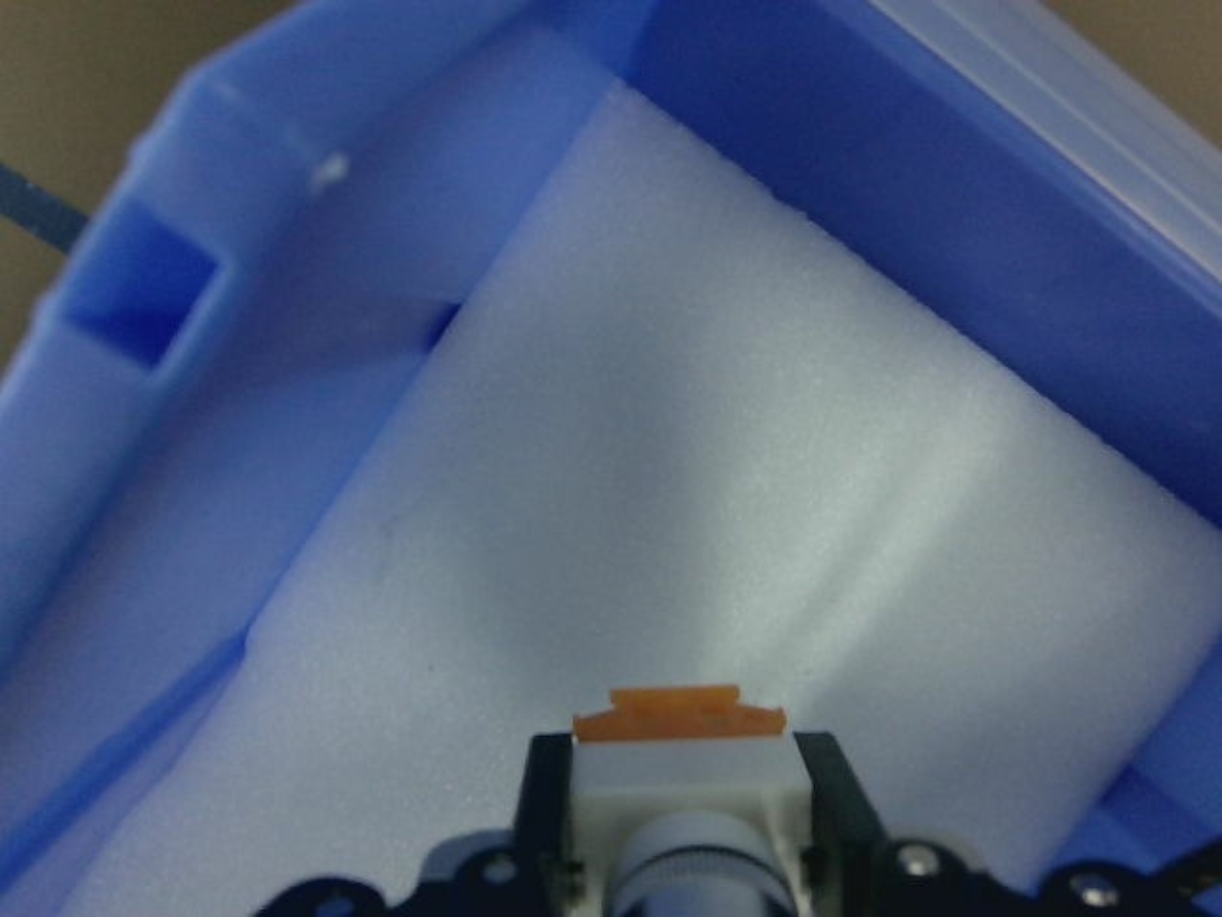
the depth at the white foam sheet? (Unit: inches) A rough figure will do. ~8 in
